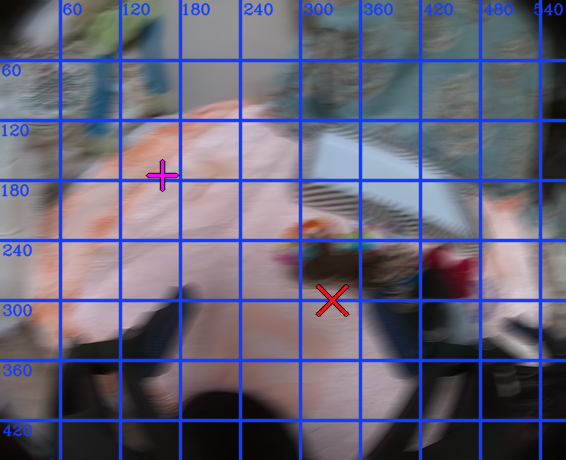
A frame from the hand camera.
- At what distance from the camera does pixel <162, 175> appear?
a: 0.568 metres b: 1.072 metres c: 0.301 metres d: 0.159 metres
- c
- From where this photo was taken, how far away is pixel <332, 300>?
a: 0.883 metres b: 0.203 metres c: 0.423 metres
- b
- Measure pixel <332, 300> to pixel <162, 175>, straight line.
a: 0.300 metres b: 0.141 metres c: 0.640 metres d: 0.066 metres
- a
